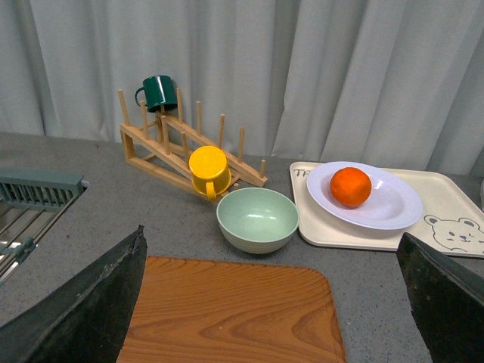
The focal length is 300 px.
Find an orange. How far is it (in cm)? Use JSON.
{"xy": [350, 184], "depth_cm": 56.8}
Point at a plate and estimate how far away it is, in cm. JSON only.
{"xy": [394, 207], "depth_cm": 61.8}
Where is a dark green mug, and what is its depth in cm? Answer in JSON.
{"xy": [159, 88], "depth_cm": 69.0}
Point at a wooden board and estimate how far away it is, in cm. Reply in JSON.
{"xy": [202, 310], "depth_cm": 39.2}
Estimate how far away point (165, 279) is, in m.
0.430
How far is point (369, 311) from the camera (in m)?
0.410
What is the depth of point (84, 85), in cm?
72.4
